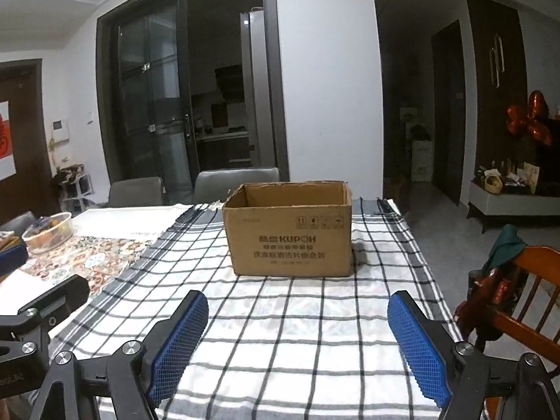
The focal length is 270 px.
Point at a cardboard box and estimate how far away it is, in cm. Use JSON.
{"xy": [288, 229], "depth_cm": 46.6}
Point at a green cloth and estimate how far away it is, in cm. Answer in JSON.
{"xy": [509, 245], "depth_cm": 43.5}
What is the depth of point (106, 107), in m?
1.66
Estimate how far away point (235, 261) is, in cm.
51.2
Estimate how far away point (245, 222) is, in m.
0.47
